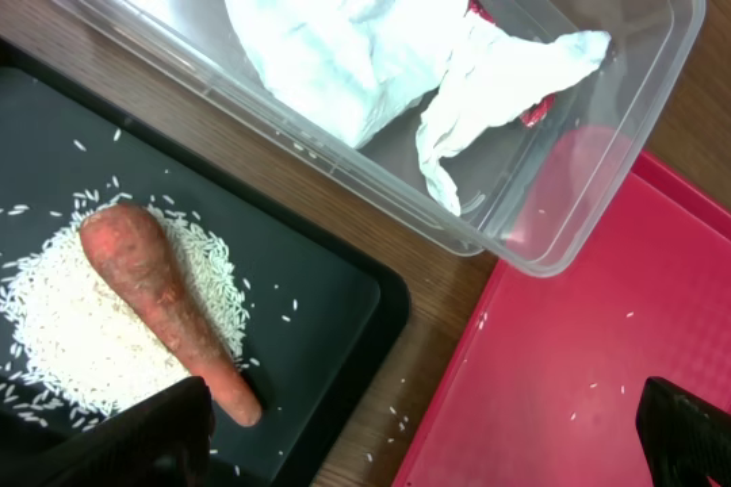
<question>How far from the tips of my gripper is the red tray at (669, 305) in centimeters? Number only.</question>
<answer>34.6</answer>
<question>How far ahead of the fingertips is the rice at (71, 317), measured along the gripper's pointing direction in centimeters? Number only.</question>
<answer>12.8</answer>
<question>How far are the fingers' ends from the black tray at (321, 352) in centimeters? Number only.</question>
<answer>20.8</answer>
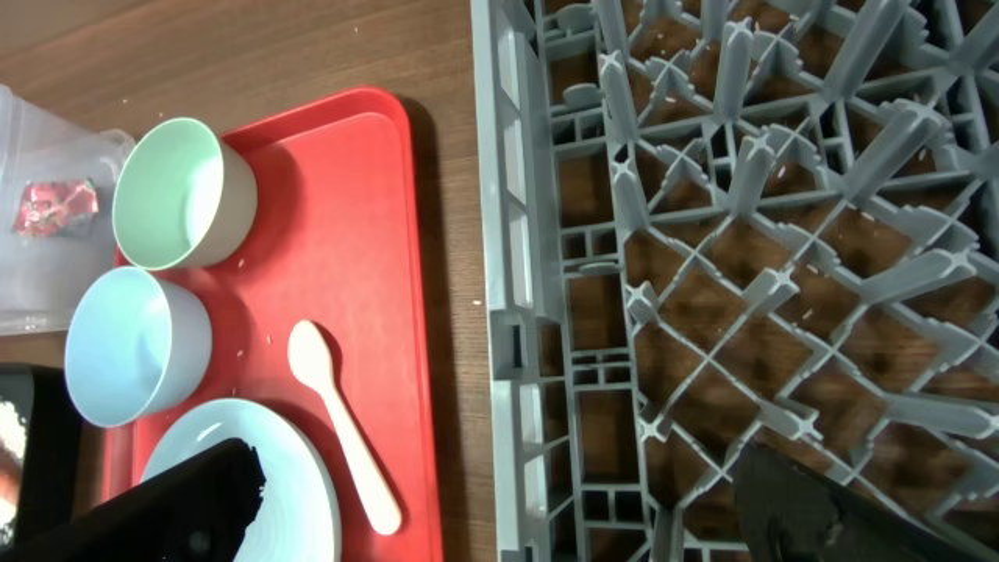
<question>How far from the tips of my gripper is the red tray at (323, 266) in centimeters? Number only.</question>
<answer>30.7</answer>
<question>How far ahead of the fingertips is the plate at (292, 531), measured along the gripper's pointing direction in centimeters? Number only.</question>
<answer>16.5</answer>
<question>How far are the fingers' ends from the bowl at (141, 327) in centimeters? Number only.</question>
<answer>44.2</answer>
